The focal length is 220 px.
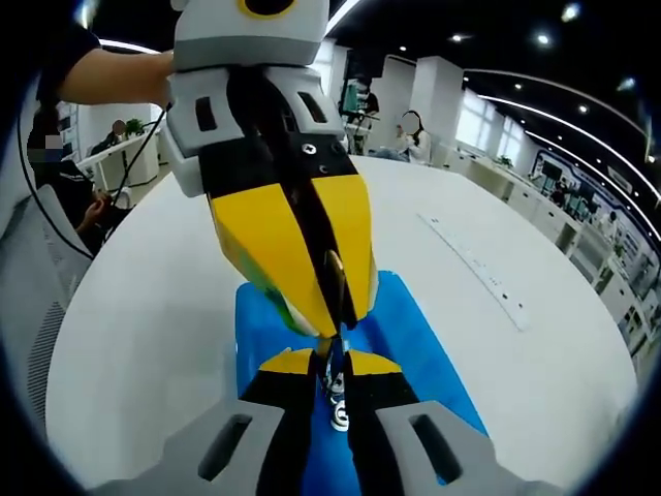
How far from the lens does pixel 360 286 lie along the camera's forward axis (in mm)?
65

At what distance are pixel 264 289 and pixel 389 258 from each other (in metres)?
0.231

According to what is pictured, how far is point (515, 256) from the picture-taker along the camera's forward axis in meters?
0.337

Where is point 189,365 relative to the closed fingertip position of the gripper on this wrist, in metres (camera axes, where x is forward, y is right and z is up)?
(0.002, -0.116, -0.026)

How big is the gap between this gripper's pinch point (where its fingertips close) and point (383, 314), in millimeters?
65

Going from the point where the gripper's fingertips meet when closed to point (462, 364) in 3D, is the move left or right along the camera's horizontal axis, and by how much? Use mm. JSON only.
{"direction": "right", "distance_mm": 117}

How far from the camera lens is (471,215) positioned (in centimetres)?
45.9

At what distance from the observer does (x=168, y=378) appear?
11.2 cm

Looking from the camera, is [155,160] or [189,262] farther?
[155,160]

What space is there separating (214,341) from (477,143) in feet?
19.985

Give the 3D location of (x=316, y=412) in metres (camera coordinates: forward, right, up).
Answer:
(0.119, -0.011, -0.108)

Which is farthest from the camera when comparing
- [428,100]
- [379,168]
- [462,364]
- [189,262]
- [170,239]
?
[428,100]

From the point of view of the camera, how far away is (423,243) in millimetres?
317

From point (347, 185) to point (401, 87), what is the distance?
510.2cm

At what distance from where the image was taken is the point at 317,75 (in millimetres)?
91

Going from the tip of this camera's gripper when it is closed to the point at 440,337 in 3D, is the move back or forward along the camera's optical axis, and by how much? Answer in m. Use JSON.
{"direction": "forward", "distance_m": 0.057}

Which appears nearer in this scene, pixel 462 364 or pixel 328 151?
pixel 328 151

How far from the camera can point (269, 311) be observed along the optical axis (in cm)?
15.0

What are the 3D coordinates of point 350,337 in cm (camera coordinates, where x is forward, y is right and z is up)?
(17.5, 1.5, -7.1)

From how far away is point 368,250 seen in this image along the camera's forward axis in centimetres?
6.8

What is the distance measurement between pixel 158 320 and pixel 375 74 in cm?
195.5

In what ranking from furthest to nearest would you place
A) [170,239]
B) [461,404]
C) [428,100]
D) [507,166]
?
[507,166]
[428,100]
[170,239]
[461,404]

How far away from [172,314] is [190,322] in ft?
0.076

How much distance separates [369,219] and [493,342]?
22.4cm

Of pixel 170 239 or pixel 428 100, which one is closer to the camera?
pixel 170 239

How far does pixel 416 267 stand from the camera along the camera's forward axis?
0.267 m

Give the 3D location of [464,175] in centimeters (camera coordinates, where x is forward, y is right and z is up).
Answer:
(257.5, 188.4, 111.3)
